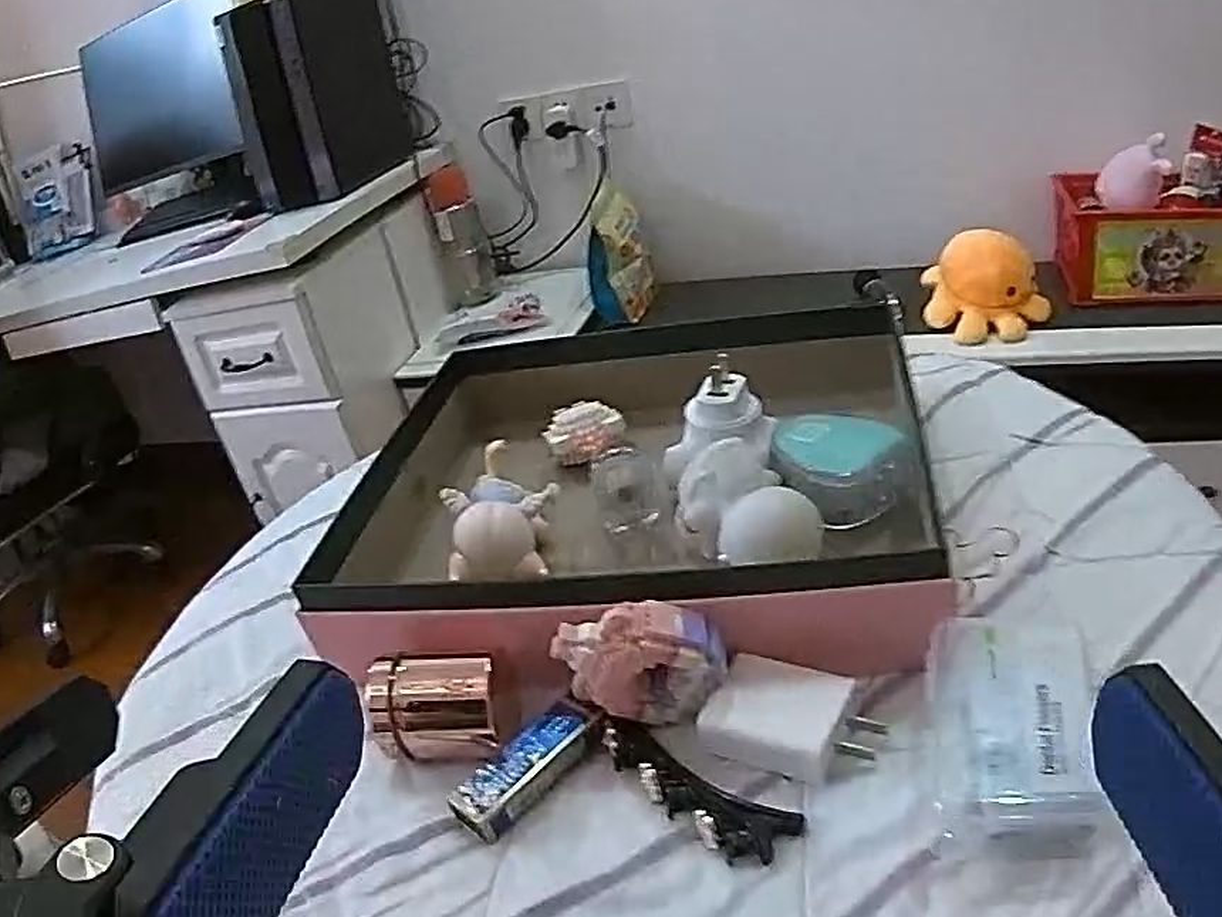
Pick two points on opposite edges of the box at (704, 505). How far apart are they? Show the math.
Real span ≈ 29.6 cm
Edge pixels: (320, 545), (932, 482)
Span in the image = √((932 − 320)² + (545 − 482)²) = 615 px
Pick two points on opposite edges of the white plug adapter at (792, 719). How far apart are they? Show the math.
Real span ≈ 6.0 cm
Edge pixels: (712, 698), (866, 740)
Span in the image = √((866 − 712)² + (740 − 698)²) = 160 px
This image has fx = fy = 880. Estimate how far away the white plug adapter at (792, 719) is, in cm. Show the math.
Distance = focal length × real span / span in the image = 880 × 6.0 / 160 = 33.0 cm
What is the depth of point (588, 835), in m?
0.29
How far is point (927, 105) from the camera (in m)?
1.40
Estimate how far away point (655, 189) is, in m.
1.56
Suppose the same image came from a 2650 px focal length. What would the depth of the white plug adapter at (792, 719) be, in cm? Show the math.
Distance = focal length × real span / span in the image = 2650 × 6.0 / 160 = 99.4 cm
